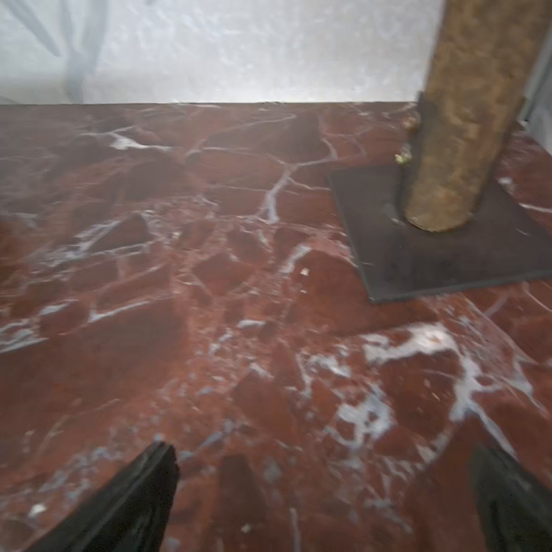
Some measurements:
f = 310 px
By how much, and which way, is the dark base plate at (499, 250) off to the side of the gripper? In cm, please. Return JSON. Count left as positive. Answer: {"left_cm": -12.2}
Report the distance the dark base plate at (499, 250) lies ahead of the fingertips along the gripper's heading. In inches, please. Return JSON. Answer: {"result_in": 5.5}
